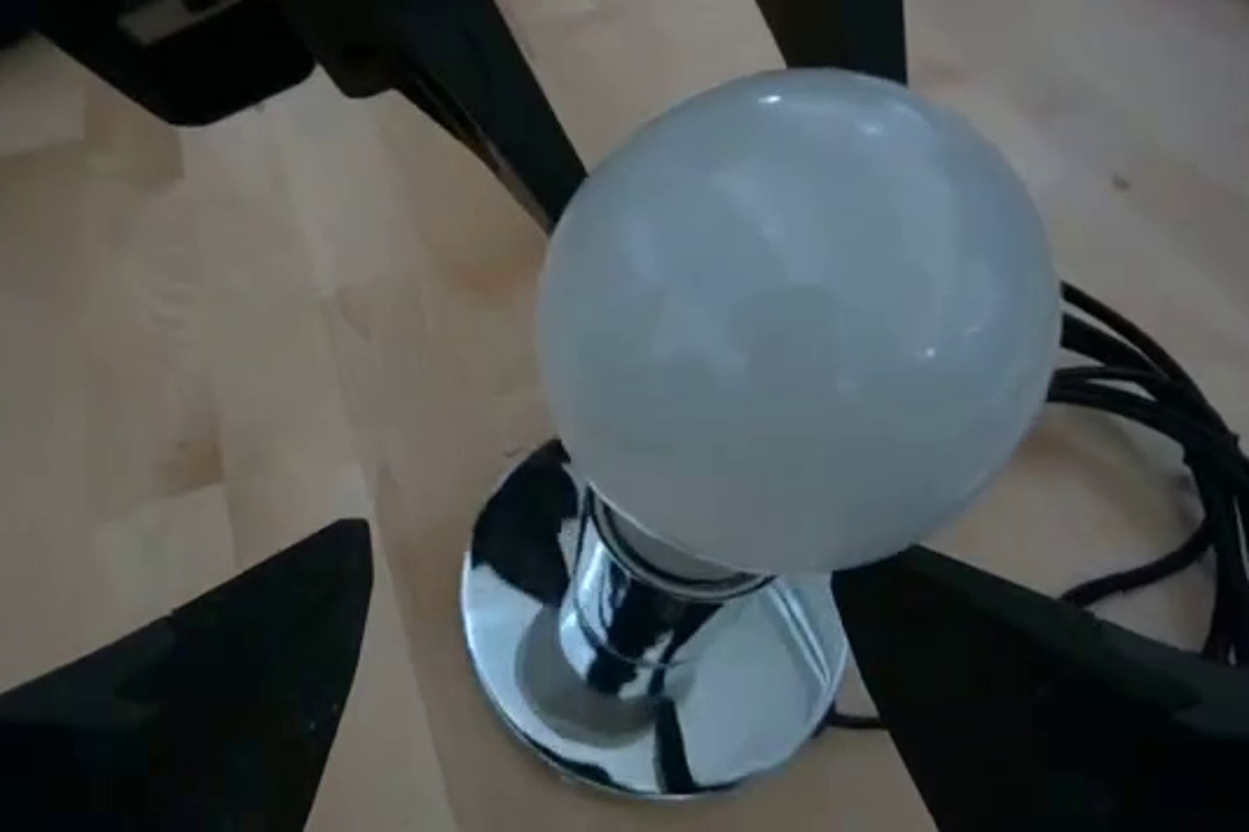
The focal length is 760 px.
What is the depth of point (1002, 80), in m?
0.341
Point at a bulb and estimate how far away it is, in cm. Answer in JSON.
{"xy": [801, 290], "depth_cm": 7.5}
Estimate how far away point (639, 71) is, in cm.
35.6
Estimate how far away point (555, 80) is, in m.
0.352
